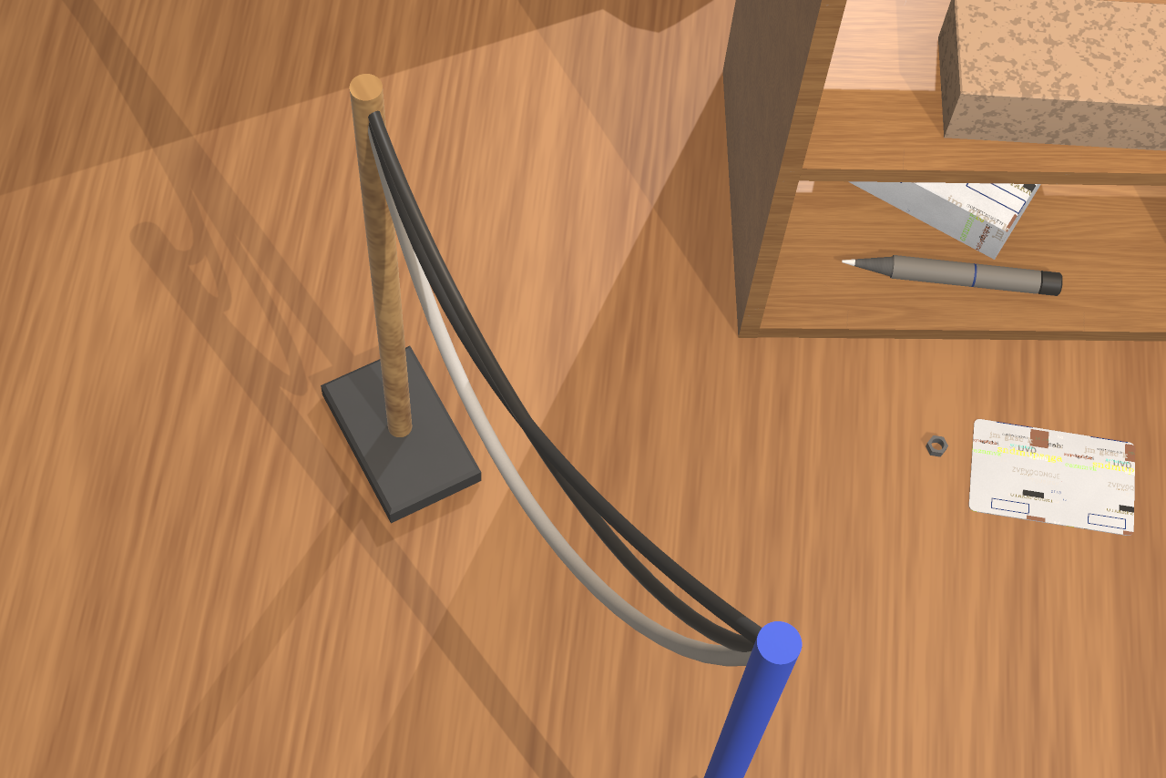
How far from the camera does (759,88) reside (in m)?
0.93

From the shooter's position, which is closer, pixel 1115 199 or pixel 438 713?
pixel 438 713

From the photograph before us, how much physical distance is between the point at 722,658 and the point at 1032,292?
50.4 cm

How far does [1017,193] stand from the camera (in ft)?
3.31

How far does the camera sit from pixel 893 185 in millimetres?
1023

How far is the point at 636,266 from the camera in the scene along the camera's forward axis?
1.02 metres

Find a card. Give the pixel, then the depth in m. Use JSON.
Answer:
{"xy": [1052, 477], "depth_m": 0.977}

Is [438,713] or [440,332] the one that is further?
[438,713]

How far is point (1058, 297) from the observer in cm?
101.6

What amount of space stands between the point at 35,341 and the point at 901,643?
47.9 centimetres

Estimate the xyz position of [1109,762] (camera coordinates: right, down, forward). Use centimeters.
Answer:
(25.8, 18.3, 90.9)

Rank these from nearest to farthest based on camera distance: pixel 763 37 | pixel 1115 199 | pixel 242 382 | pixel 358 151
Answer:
pixel 358 151
pixel 763 37
pixel 242 382
pixel 1115 199

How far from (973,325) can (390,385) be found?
1.060ft

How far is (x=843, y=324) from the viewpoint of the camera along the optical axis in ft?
3.29

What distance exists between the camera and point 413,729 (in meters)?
0.90

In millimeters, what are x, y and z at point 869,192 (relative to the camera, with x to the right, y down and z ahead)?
(160, -110, 1040)

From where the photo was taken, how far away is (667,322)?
1.01 metres

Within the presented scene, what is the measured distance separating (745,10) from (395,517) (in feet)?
1.07
